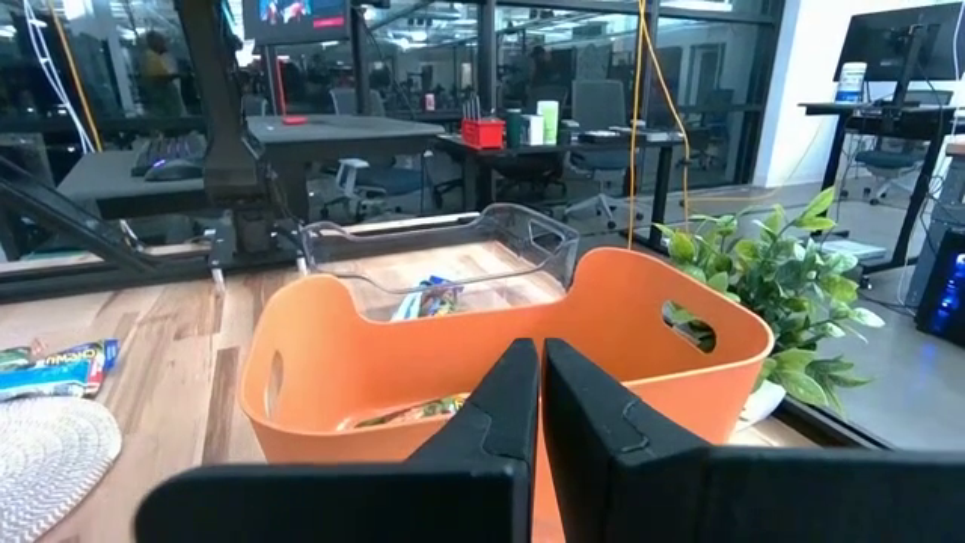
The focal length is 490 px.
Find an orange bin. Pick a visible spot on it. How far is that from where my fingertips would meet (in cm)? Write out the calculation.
Where the fingertips would meet: pixel (539, 353), depth ≈ 10.9 cm
Orange bin: pixel (340, 367), depth ≈ 36.3 cm
Forward = object depth − fingertip depth = 36.3 − 10.9 = 25.4 cm
Right of the fingertips ≈ -12.4 cm
Down from the fingertips ≈ 5.3 cm
Straight-line distance = √(forward² + right² + down²) = √(25.4² + (-12.4)² + 5.3²) = 28.8 cm
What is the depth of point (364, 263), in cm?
74.7
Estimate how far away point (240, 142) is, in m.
0.621
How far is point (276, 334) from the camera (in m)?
0.289
